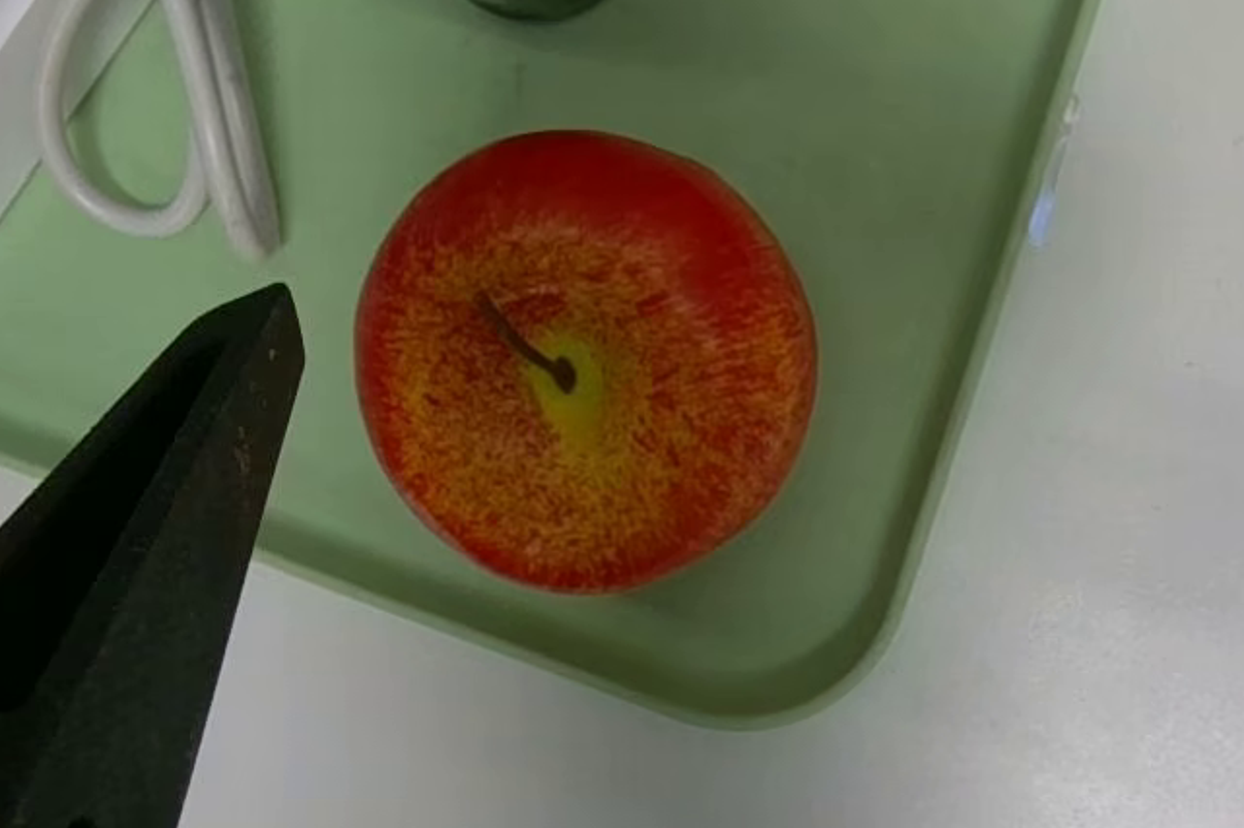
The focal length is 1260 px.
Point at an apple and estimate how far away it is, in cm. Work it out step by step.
Position in the image: (583, 318)
Edge pixels: (443, 174), (720, 543)
Span in the image = √((720 - 443)² + (543 - 174)²) = 461 px
Actual span ≈ 7.3 cm
Distance = focal length · actual span / span in the image = 1260 · 7.3 / 461 = 20.0 cm
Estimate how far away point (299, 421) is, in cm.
27.7
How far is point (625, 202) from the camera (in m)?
0.193
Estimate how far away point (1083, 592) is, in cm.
24.8
